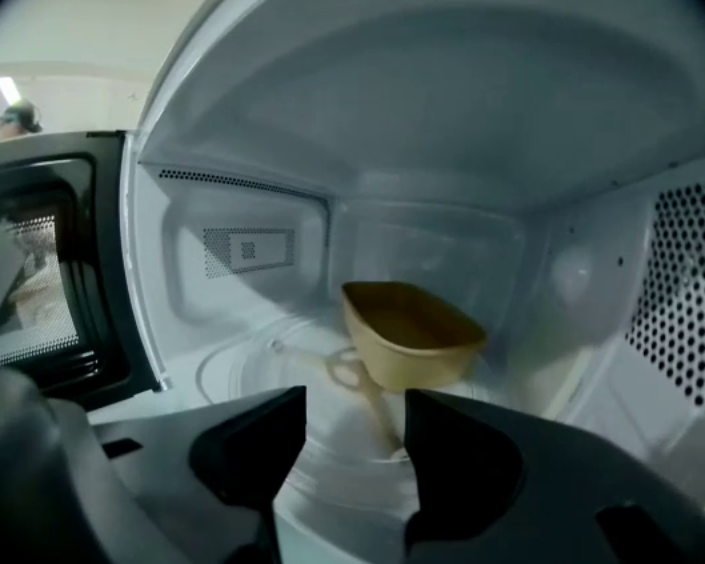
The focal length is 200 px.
Question: Determine the distance from pixel (x=232, y=330) to pixel (x=393, y=136).
(a) 37.2 inches
(b) 19.1 inches
(c) 9.8 inches
Answer: c

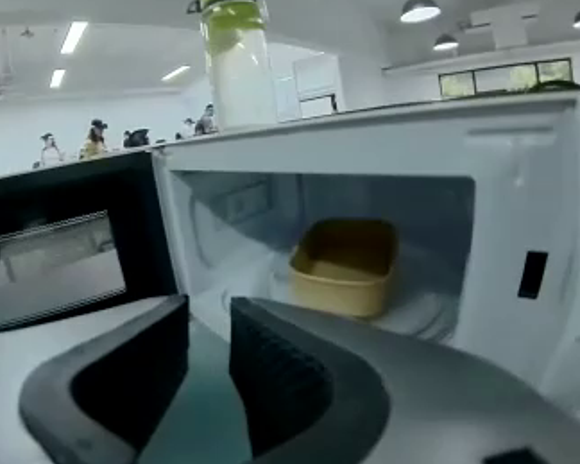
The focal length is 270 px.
Question: Determine the distance from pixel (x=317, y=47) to the yellow container at pixel (x=346, y=269).
(a) 163.4 inches
(b) 272.2 inches
Answer: a

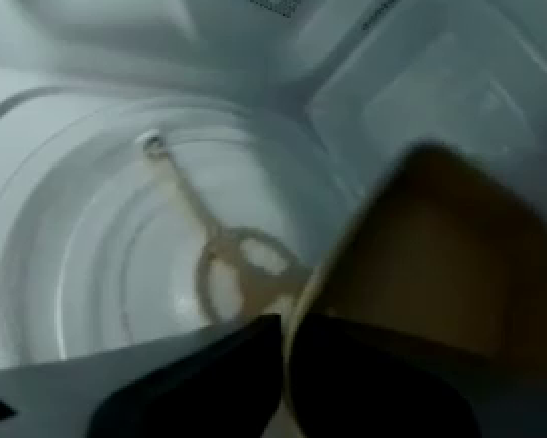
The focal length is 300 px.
Question: Determine the distance from pixel (x=477, y=93) to pixel (x=344, y=31).
(a) 4.5 inches
(b) 18.8 inches
(c) 9.2 inches
Answer: a

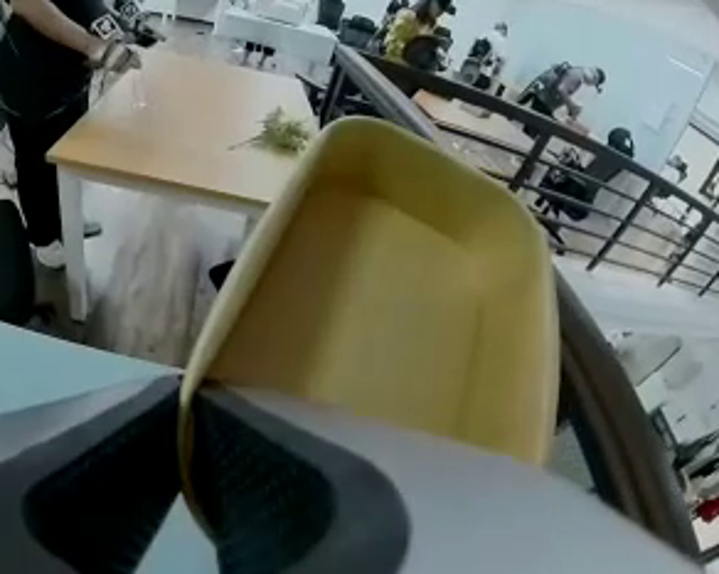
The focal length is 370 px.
Question: Determine the distance from the container at pixel (x=405, y=299) to pixel (x=6, y=319).
(a) 63.5 inches
(b) 13.1 inches
(c) 22.1 inches
(d) 37.5 inches
Answer: d

